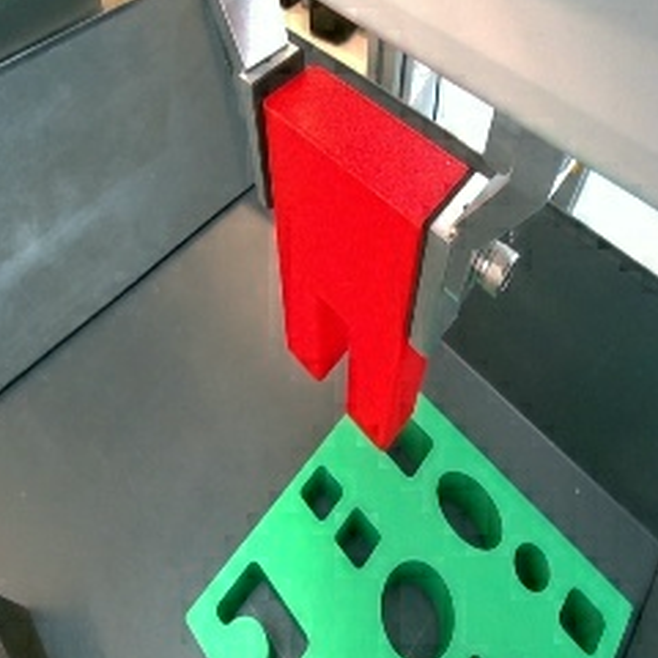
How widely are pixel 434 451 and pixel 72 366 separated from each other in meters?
0.381

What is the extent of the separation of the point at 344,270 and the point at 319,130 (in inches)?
1.34

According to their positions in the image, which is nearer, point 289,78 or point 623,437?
point 289,78

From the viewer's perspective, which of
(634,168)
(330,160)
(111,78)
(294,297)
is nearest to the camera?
(634,168)

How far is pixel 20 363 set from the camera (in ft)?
1.463

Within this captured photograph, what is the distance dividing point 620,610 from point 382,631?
6.86 inches

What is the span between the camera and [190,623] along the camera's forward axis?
0.301 meters

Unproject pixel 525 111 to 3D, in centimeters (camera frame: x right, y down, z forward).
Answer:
(3.2, -2.7, 7.0)

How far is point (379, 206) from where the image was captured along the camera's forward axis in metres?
0.116

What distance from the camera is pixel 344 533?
0.349 m

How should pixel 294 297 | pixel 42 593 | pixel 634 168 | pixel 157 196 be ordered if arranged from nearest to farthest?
pixel 634 168 < pixel 294 297 < pixel 42 593 < pixel 157 196

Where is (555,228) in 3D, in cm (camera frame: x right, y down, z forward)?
(17.5, -5.8, 33.0)

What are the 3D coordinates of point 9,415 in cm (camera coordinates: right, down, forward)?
(-32.5, 6.6, 42.9)

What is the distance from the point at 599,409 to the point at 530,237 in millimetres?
131

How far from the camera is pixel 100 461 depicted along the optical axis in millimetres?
408

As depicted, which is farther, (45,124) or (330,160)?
(45,124)

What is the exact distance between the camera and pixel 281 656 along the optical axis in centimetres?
33.4

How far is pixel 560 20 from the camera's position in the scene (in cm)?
6.1

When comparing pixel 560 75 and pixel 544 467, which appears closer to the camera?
pixel 560 75

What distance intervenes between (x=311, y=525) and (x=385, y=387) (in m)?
0.204

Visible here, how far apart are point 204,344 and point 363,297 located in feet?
1.179

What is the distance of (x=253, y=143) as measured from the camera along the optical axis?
14.5 cm

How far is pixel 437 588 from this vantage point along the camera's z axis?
331 mm
